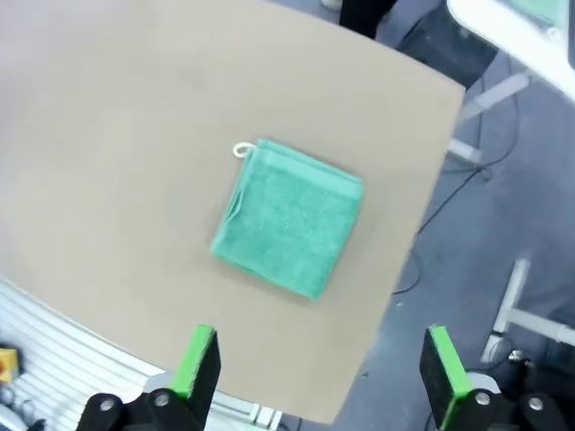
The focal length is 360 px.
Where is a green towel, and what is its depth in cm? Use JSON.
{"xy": [285, 230], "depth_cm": 49.3}
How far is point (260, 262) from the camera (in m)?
0.483
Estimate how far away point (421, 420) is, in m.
1.511
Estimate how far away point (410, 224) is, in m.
0.545
